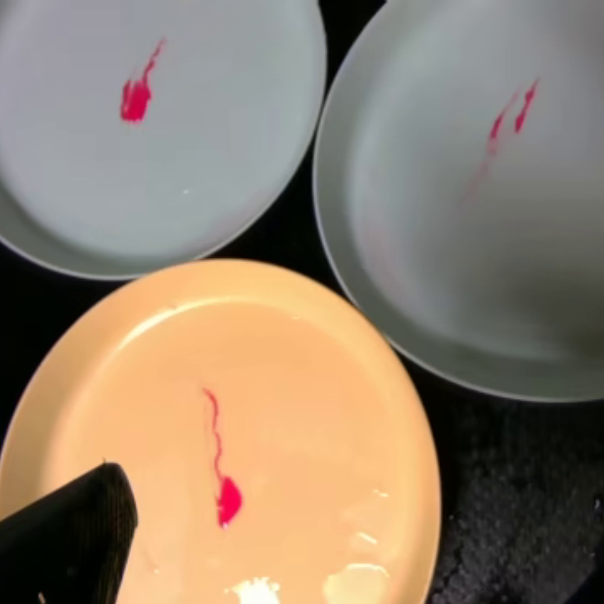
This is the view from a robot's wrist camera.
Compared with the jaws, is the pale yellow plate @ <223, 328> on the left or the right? left
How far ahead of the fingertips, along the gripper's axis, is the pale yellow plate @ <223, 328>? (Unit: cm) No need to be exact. approximately 14cm
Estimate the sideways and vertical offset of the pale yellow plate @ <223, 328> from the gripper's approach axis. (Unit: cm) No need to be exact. 7cm left / 4cm down
